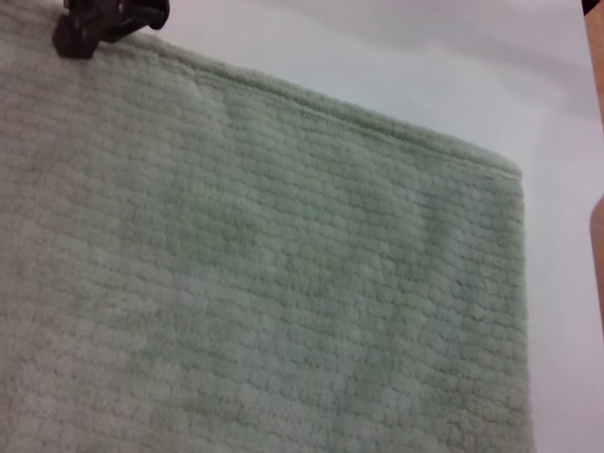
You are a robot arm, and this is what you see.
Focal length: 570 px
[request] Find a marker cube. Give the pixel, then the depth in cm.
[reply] marker cube not visible
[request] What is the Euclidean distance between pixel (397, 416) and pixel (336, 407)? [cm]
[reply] 3.1cm
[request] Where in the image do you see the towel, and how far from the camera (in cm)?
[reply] (284, 284), 29.1cm
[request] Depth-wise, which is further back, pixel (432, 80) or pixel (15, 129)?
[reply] pixel (432, 80)
